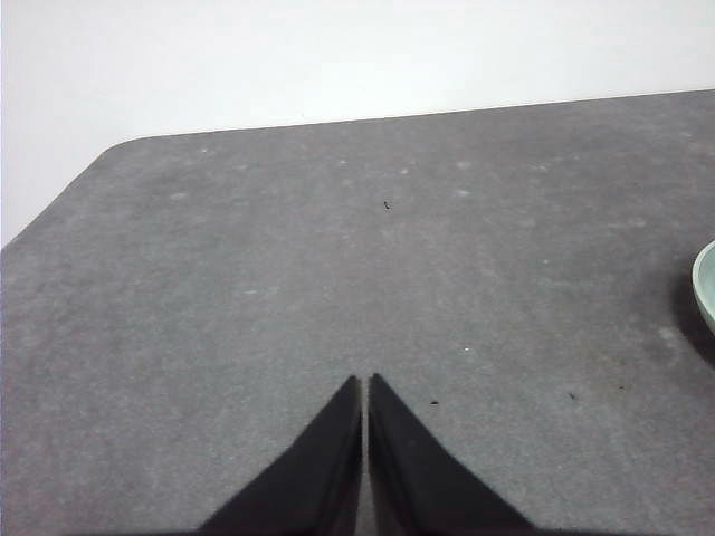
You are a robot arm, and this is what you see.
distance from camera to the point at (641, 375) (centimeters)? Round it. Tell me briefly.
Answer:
In camera coordinates, the point at (641, 375) has a depth of 28cm.
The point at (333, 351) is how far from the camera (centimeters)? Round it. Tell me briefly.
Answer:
Measured from the camera, the point at (333, 351) is 31cm away.
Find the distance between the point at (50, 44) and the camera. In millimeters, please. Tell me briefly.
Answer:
The distance from the camera to the point at (50, 44) is 613mm.
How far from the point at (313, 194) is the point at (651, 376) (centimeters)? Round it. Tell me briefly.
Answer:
The real-world distance between the point at (651, 376) and the point at (313, 194) is approximately 33cm.
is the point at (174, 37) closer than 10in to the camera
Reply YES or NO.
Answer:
NO
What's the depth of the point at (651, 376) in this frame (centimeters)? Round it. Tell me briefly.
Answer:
From the lens, the point at (651, 376) is about 28cm away.
